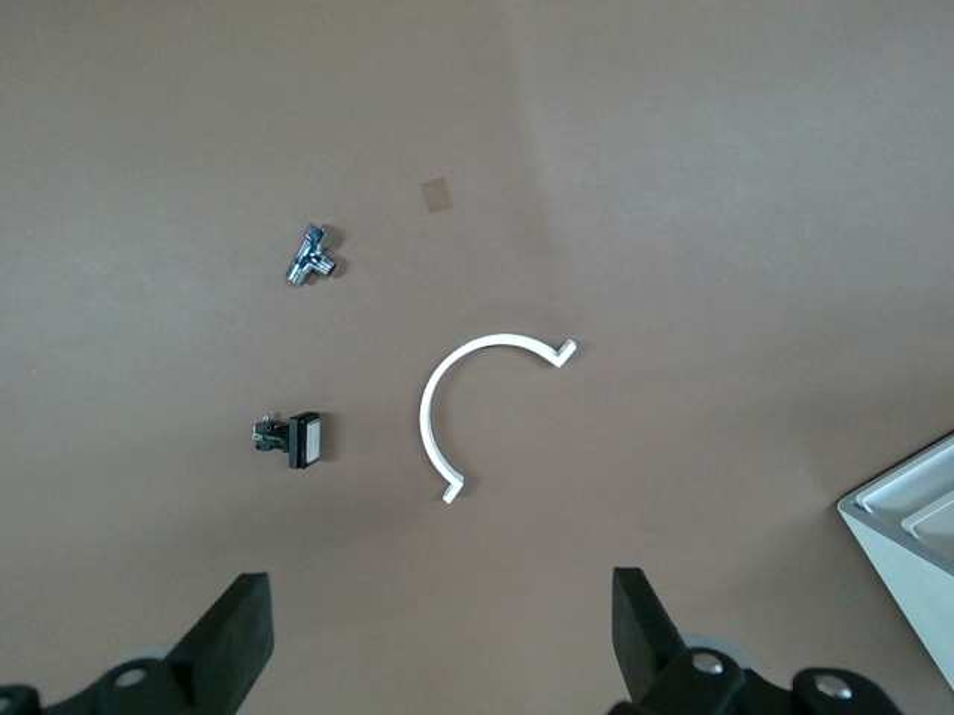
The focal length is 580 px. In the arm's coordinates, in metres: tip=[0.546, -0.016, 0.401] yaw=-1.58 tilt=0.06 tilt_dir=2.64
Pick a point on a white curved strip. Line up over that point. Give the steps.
White curved strip: pixel (515, 341)
Going straight down, the gripper lands at: (483, 369)
Offset right in the image ≈ 0.032 m
Offset up in the image ≈ 0.028 m
Image right, in the arm's axes = (cos(yaw), sin(yaw)) = (cos(-1.58), sin(-1.58)) = (-0.009, -1.000)
Image up, in the arm's axes = (-sin(yaw), cos(yaw)) = (1.000, -0.009)
Move = offset right * image right + offset up * image up = 0.032 * (-0.009, -1.000) + 0.028 * (1.000, -0.009) = (0.028, -0.032) m
Target = tip + move = (0.546, -0.016) + (0.028, -0.032) = (0.574, -0.048) m
Length of the move = sqrt(0.028^2 + (-0.032)^2) = 0.043 m
Lined up before the move (within 0.02 m)? 0.043 >= 0.02, so no
